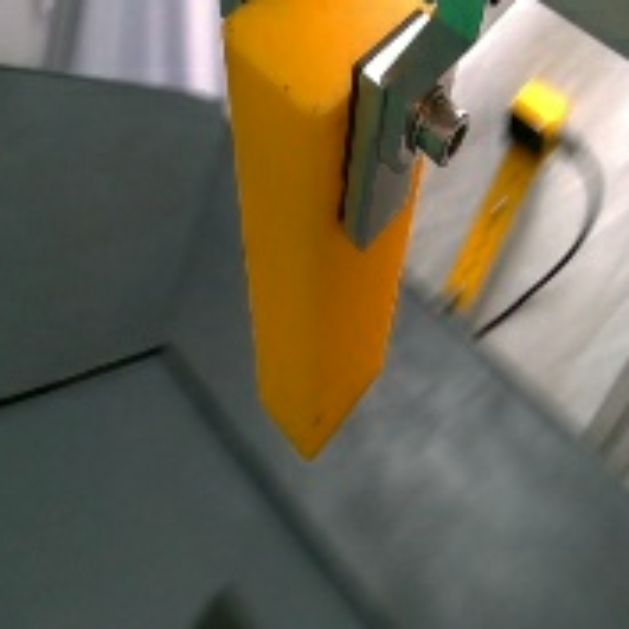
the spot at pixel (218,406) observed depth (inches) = 21.4
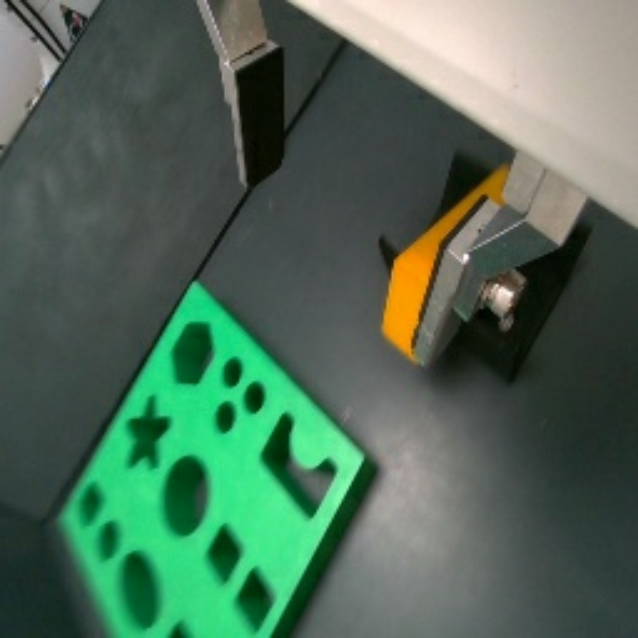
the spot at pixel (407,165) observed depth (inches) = 16.1
